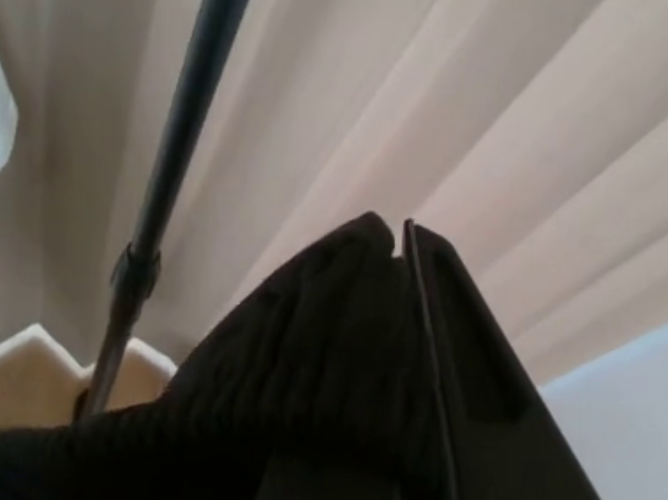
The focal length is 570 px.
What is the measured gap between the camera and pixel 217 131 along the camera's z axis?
748 mm

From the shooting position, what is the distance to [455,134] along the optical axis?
2.266 feet

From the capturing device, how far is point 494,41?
583 mm

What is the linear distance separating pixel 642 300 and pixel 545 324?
0.573 feet

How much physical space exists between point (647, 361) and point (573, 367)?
0.162 metres

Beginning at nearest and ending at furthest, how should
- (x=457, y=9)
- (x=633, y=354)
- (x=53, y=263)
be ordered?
(x=457, y=9) → (x=53, y=263) → (x=633, y=354)

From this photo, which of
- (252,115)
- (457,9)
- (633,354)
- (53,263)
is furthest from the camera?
(633,354)

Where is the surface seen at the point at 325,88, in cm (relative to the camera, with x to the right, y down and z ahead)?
(-0.8, -17.9, 64.1)

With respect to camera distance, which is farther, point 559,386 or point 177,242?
point 559,386

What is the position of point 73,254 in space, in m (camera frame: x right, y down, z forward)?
(-0.402, 0.007, 0.894)

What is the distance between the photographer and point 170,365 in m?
1.234

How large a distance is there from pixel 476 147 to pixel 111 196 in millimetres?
469

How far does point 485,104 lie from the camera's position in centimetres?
65.1

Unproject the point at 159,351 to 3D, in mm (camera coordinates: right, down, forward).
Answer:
(-370, 216, 1223)

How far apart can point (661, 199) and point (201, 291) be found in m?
0.743

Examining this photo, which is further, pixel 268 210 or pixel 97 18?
pixel 268 210

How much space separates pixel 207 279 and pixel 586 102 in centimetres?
64.6

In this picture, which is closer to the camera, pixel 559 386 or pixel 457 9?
pixel 457 9

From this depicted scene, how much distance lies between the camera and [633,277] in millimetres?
940

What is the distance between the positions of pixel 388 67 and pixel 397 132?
0.323ft

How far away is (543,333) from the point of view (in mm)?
1111

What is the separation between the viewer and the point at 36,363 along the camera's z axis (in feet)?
3.739

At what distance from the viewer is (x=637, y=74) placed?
2.007 feet
